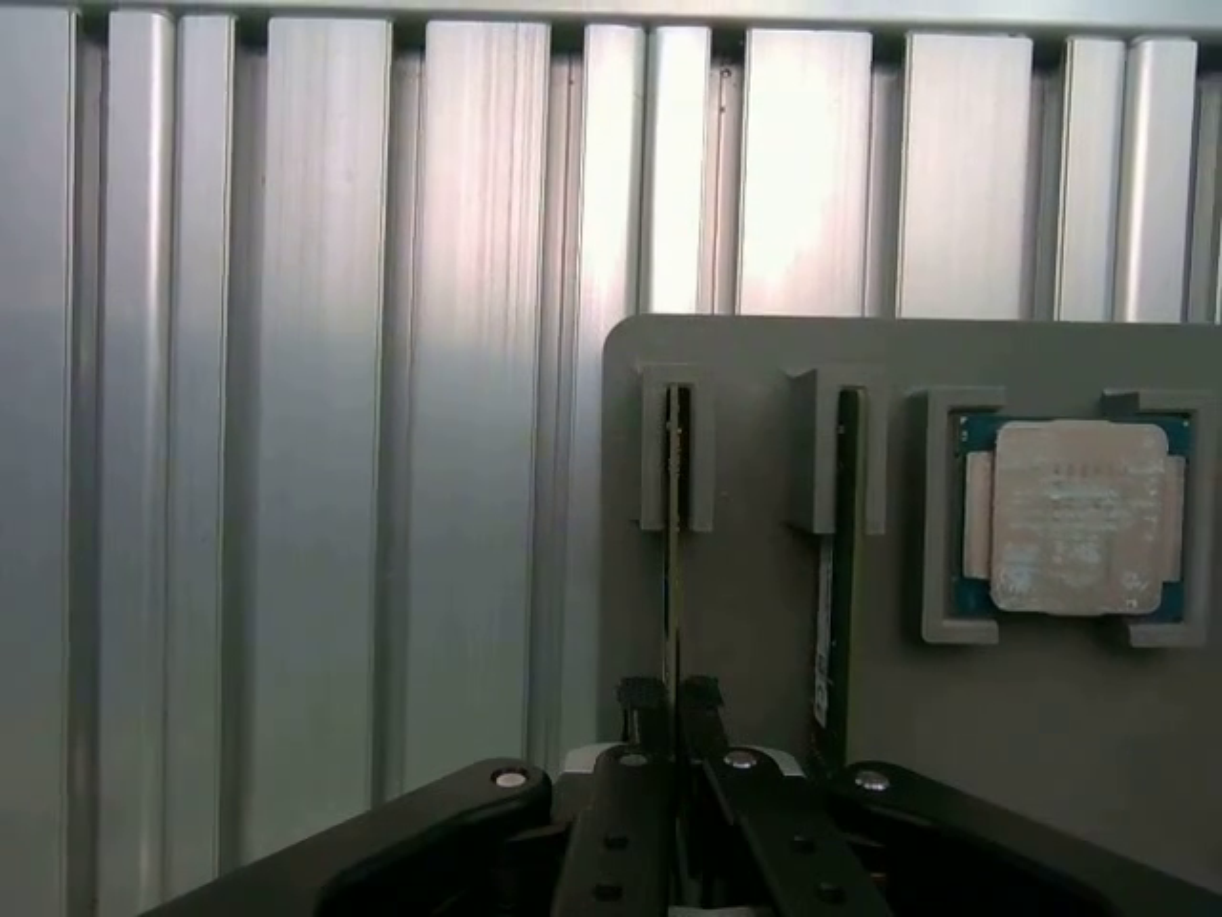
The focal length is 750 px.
[request] A tool is carried from the processor chip seen at column 1077, row 514 straight over to the ram. Does it head right or left in the picture?
[reply] Left.
[request] Would pushing the ram toward the processor chip seen at column 1077, row 514 send it rightward in this image?
[reply] Yes.
